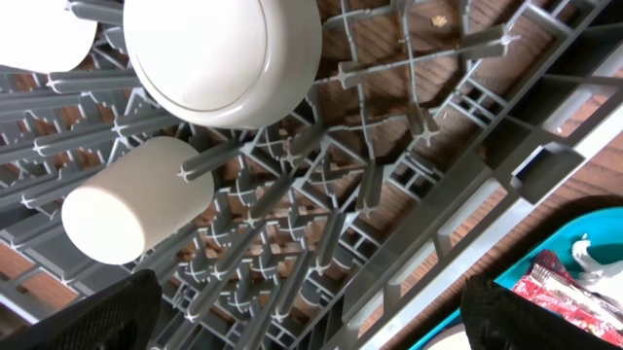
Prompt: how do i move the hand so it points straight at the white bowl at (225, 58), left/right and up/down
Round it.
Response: 2 in to the left and 2 in up.

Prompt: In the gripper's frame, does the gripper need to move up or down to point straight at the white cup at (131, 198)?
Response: Down.

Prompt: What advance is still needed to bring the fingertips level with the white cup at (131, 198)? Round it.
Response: 4 in.

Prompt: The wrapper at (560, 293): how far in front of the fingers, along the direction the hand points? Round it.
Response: 4 in.

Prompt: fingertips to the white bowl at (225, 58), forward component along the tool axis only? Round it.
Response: 4 in.

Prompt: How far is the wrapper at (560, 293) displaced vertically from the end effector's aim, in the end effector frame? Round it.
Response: 4 in down.

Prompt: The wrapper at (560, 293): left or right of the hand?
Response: Right.

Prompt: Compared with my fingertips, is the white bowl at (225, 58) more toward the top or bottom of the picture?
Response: Top.

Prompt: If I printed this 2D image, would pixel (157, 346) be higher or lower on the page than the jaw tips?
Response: Lower.

